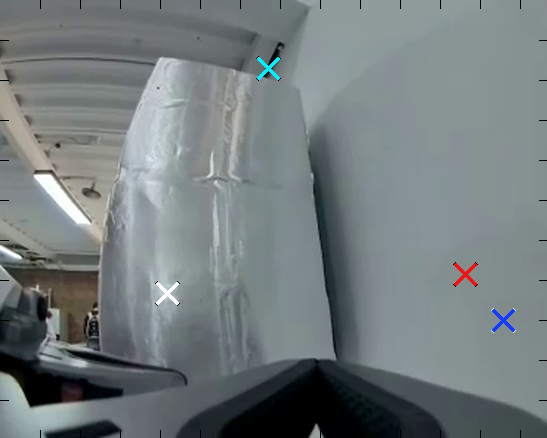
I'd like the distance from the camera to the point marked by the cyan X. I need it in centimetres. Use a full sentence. The point marked by the cyan X appears at a camera distance of 129.2 cm.
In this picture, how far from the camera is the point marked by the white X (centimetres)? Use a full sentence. From the look of it, the point marked by the white X is 28.9 cm from the camera.
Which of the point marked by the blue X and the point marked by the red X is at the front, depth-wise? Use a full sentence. Between the point marked by the red X and the point marked by the blue X, the nearer to the camera turns out to be the point marked by the blue X.
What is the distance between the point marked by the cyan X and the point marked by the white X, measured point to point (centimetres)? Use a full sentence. The point marked by the cyan X and the point marked by the white X are 144.0 cm apart.
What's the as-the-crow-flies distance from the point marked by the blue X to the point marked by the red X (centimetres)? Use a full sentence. Measured point to point, the point marked by the blue X and the point marked by the red X are 7.8 cm apart.
